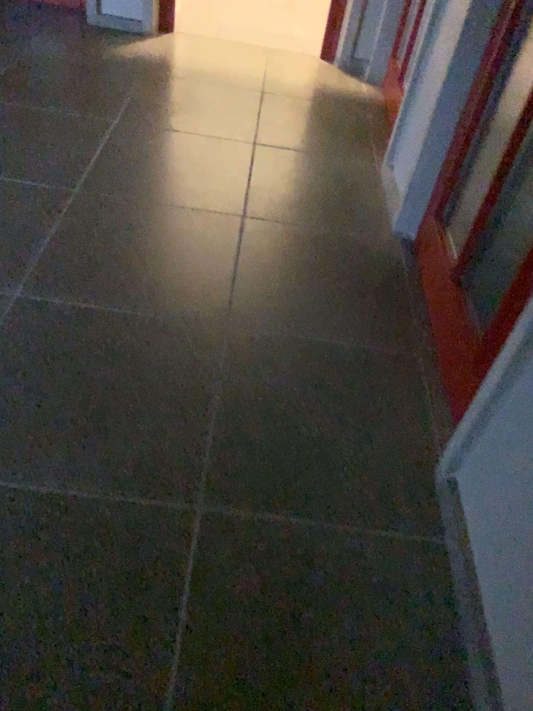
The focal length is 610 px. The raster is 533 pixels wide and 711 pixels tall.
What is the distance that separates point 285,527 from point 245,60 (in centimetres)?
343

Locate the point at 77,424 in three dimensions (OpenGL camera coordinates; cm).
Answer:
(-50, -18, -162)

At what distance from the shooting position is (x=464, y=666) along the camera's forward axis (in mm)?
1298

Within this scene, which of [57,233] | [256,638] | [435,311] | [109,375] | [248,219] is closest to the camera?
[256,638]

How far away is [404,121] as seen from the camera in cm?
273

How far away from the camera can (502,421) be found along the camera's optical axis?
1380mm

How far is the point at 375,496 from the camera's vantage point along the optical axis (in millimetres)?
1595

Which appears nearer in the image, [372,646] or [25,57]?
[372,646]

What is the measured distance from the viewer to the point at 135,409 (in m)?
1.68

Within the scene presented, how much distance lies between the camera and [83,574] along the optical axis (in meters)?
1.33

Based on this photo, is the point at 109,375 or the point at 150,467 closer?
the point at 150,467

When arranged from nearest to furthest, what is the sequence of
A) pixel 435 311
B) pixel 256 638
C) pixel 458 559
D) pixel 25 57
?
pixel 256 638
pixel 458 559
pixel 435 311
pixel 25 57

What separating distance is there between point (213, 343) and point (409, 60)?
1.72 meters

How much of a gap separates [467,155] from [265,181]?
951 millimetres

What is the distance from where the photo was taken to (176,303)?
6.72ft

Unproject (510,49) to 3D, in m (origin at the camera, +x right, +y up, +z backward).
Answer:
(0.77, 0.96, -1.92)

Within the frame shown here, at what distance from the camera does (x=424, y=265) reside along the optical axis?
2213 mm

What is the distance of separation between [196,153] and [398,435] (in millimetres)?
1783

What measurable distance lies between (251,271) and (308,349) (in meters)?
0.44

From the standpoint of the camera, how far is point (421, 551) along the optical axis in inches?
58.8

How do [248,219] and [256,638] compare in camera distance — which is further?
[248,219]

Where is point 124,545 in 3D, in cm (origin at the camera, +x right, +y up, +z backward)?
(-32, -43, -139)

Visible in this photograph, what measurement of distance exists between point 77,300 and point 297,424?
83cm
